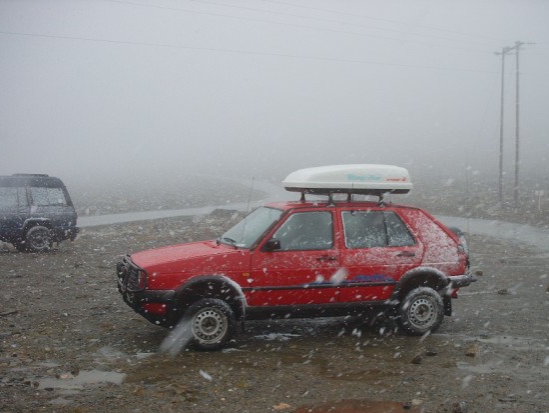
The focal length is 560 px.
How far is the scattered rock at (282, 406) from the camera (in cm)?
528.1
